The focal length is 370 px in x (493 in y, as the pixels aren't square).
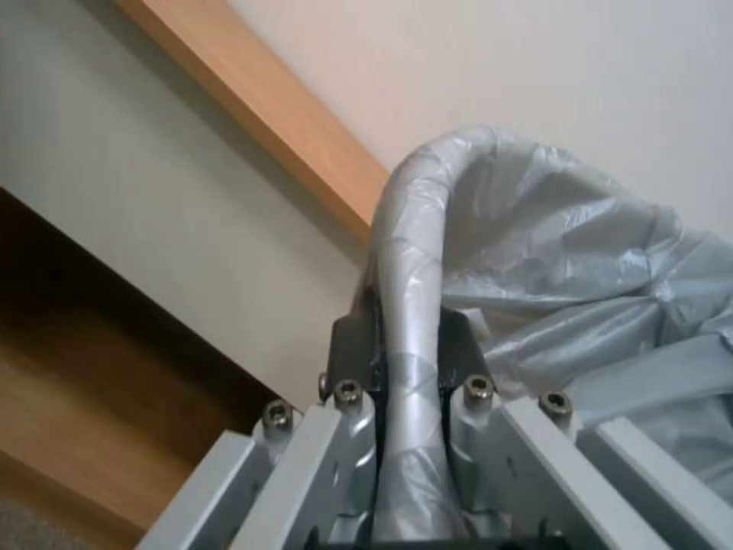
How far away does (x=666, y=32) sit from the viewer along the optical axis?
0.48 metres

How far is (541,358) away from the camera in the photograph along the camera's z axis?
20.1 centimetres

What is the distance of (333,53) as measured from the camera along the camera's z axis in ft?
1.50

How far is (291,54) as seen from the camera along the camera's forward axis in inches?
17.66

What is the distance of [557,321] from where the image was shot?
7.87 inches

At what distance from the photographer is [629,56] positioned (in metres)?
0.48

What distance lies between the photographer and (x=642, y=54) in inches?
19.09

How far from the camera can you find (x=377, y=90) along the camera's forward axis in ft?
1.57

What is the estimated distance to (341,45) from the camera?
0.46 metres
